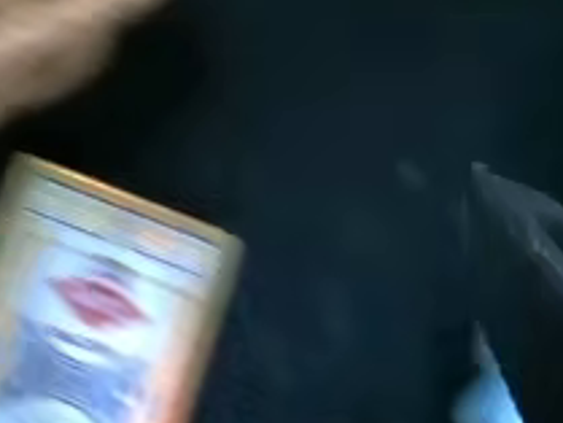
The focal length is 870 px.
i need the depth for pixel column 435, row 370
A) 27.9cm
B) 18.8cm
A
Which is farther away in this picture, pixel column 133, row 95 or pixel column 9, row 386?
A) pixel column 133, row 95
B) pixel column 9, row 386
A
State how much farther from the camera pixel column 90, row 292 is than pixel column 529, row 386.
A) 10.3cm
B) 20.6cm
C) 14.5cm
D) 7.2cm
A
